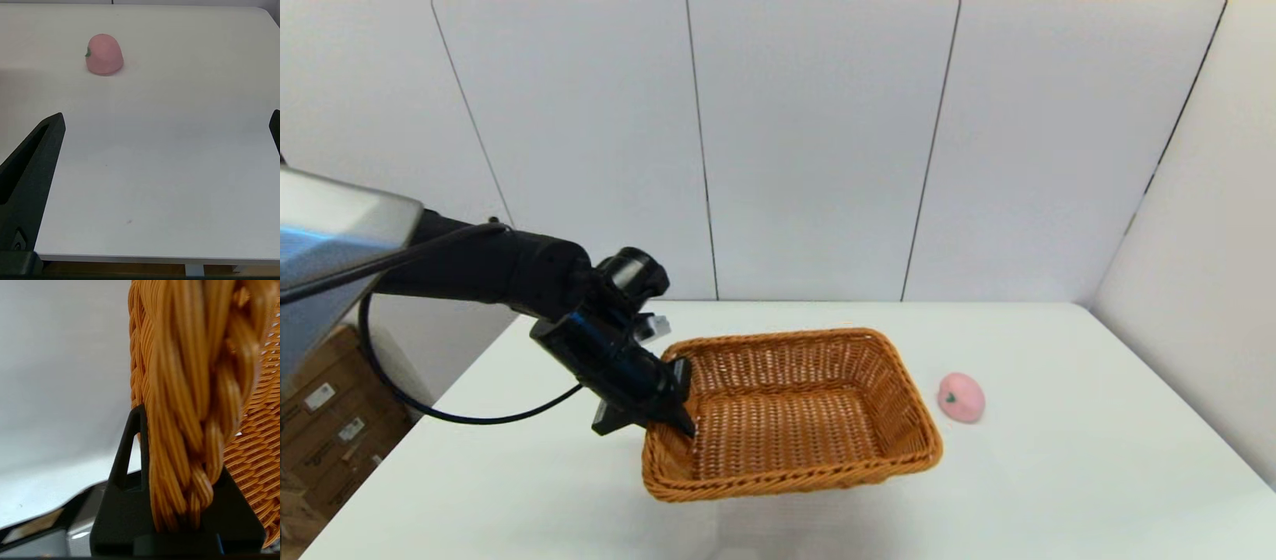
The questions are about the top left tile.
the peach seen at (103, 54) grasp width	62 millimetres.
